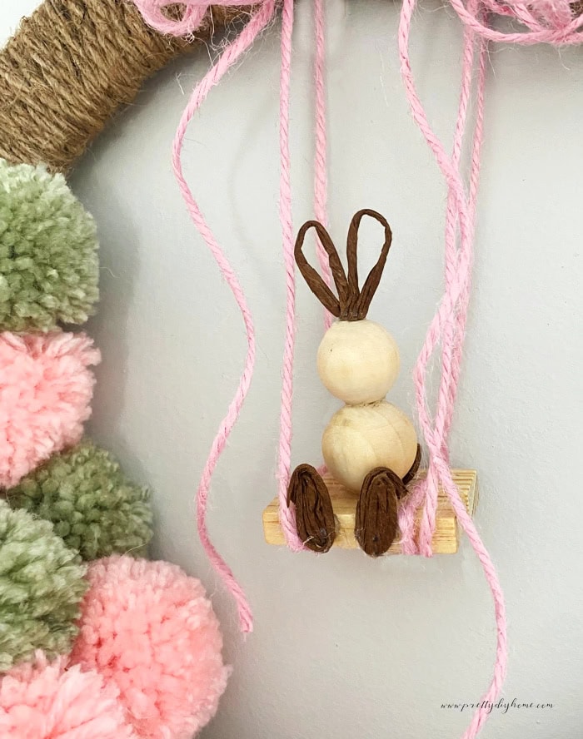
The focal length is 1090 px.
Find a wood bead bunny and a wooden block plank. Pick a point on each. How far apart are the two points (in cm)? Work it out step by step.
Wood bead bunny: pixel (365, 414), depth ~ 29.6 cm
Wooden block plank: pixel (350, 506), depth ~ 30.1 cm
Offset across the image ~ 2.6 cm
Depth offset = 30.1 - 29.6 = 0.5 cm
Total distance = sqrt(offset across the image**2 + depth offset**2) = sqrt(2.6**2 + 0.5**2) = 2.6 cm
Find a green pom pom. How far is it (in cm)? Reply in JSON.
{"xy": [88, 502], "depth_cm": 33.5}
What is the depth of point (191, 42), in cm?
32.7
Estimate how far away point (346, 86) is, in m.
0.328
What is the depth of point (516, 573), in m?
0.327
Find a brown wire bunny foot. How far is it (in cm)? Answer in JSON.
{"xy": [311, 508], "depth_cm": 29.3}
